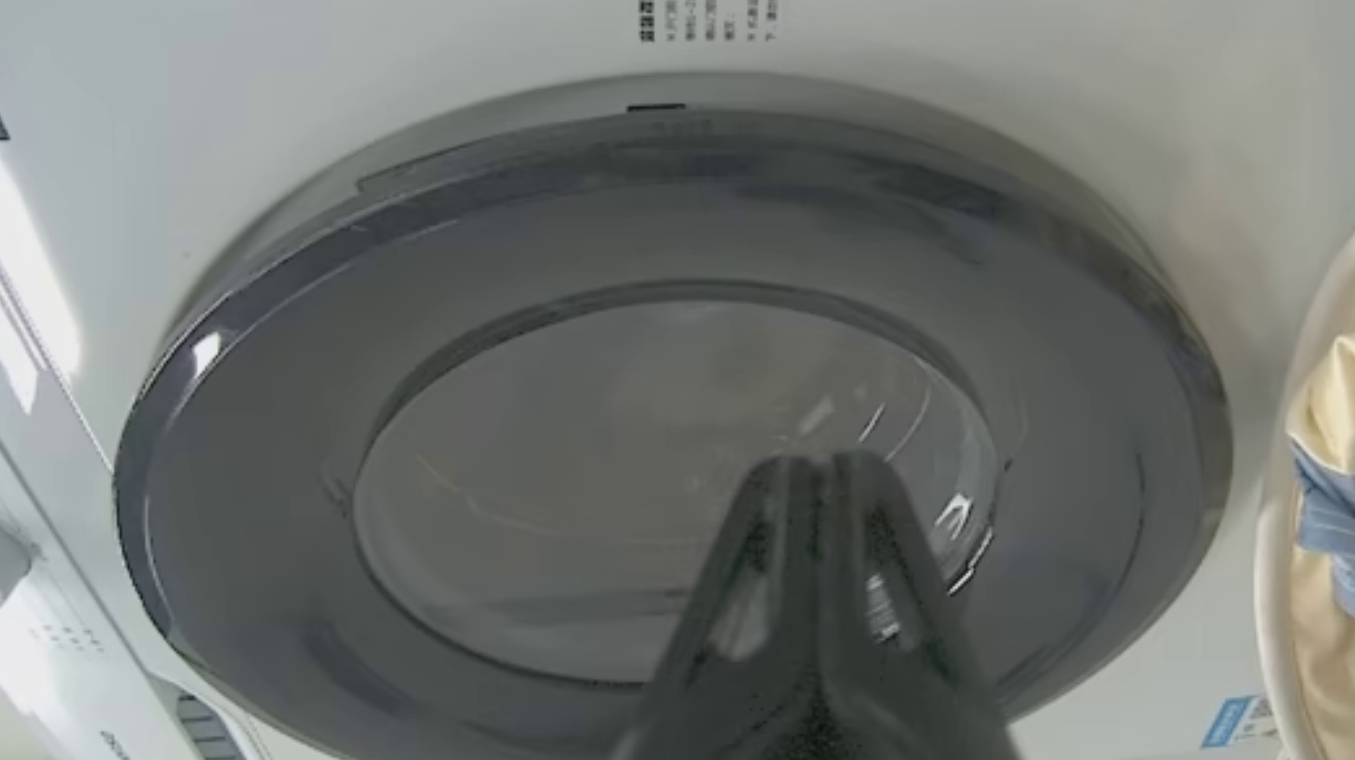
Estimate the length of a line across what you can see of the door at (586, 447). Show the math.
Physical span ≈ 44.8 cm
Endpoints: (120, 546), (1192, 320)
Span in pixels = √((1192 − 120)² + (546 − 320)²) = 1096 px
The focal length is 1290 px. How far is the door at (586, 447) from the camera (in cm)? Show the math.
Depth = focal length × physical span ÷ span in pixels = 1290 × 44.8 ÷ 1096 = 52.7 cm
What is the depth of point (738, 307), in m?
0.521
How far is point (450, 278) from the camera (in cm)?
46.6
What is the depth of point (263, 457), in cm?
52.1
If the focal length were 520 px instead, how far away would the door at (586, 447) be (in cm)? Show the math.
Depth = focal length × physical span ÷ span in pixels = 520 × 44.8 ÷ 1096 = 21.3 cm
